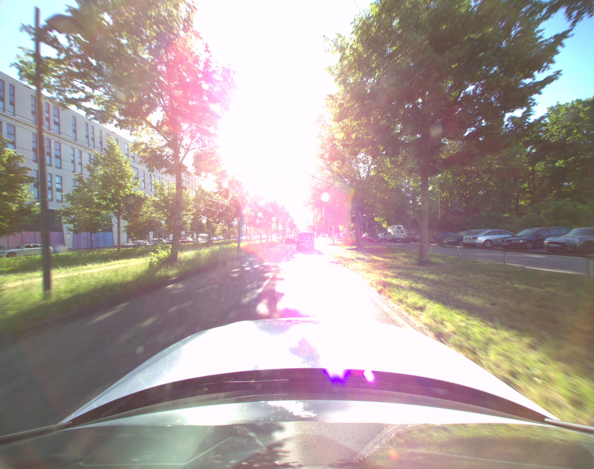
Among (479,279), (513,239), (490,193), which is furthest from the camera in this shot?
(490,193)

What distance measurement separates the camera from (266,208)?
97.8 ft

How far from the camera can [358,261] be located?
11521 millimetres

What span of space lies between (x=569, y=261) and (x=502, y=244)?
6.40m

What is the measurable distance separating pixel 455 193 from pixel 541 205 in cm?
2093

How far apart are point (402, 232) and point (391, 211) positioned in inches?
317

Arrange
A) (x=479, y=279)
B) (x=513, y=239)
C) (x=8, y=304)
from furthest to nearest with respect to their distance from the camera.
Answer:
1. (x=513, y=239)
2. (x=479, y=279)
3. (x=8, y=304)

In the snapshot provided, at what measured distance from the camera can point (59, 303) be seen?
4.39m

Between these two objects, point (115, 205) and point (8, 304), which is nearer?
point (8, 304)

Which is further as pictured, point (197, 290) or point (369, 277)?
point (369, 277)

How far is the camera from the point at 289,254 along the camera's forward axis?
17.8 metres

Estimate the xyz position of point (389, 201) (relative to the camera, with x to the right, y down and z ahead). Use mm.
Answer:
(14855, -5186, 37232)

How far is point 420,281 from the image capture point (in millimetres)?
6381

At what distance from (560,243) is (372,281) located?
45.7 feet

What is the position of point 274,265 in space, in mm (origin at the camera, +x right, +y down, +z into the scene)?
(-1332, 1618, 11166)

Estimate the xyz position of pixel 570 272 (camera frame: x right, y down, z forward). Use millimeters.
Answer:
(8113, 1174, 6696)

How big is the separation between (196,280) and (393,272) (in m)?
6.90

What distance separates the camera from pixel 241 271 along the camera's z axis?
9526 millimetres

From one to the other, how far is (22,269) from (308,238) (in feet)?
58.2

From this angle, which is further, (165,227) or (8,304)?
(165,227)

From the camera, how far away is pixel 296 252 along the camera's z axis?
1898 centimetres

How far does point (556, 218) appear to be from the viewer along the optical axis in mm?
20584

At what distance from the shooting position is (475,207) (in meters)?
40.5
